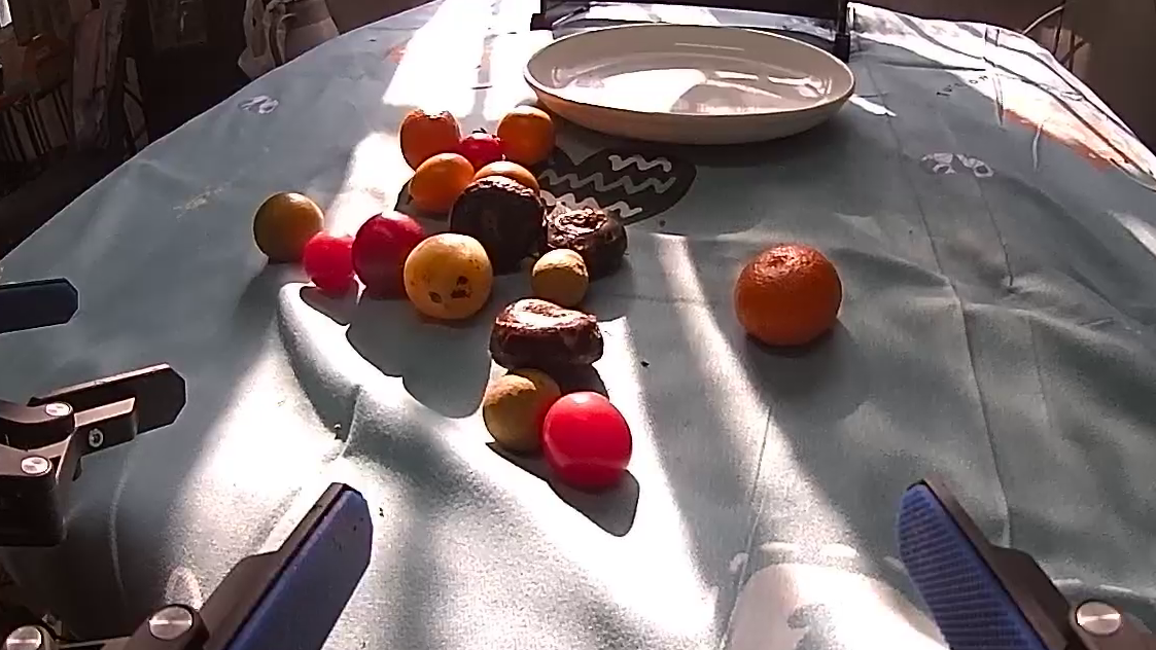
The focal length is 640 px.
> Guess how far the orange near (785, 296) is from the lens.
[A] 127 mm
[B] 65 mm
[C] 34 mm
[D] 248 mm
D
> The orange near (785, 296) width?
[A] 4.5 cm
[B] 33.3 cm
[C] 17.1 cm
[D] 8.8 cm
A
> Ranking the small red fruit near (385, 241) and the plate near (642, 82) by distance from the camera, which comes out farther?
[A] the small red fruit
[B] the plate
B
